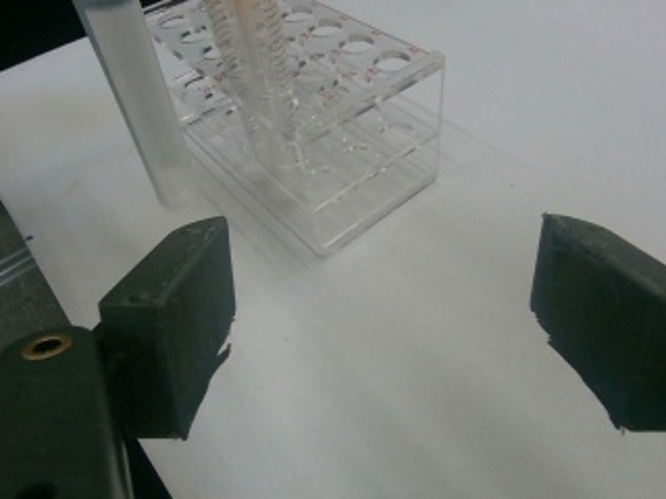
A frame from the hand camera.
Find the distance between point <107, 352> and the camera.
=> 7.3 cm
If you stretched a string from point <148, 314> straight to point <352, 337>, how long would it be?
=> 13.3 cm
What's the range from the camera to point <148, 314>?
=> 7.1 cm
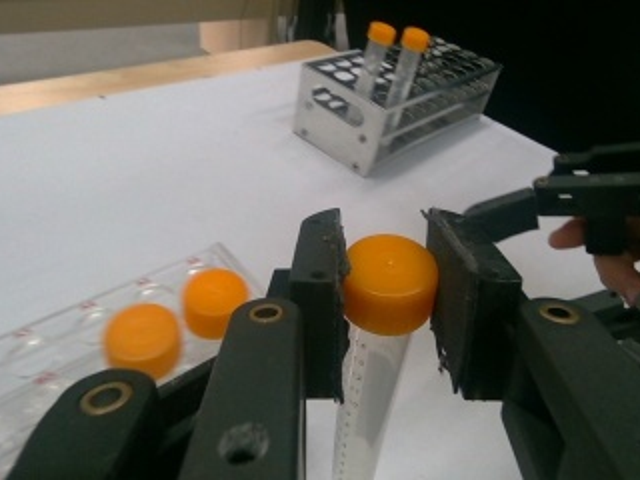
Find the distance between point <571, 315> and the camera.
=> 7.0 cm
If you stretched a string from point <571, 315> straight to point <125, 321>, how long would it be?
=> 11.2 cm
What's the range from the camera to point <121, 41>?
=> 222.1 cm
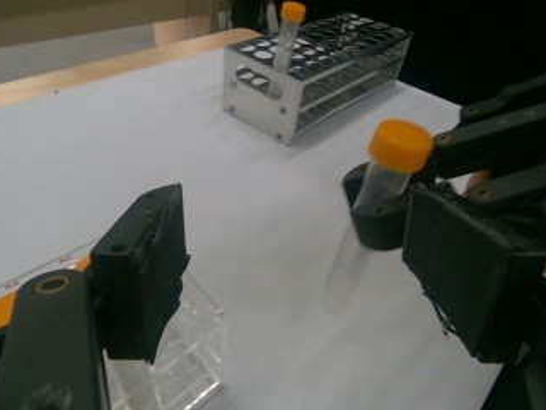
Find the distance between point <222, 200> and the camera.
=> 32.2 cm
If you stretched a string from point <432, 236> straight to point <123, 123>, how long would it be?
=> 37.3 cm
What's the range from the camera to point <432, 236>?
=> 8.9 cm
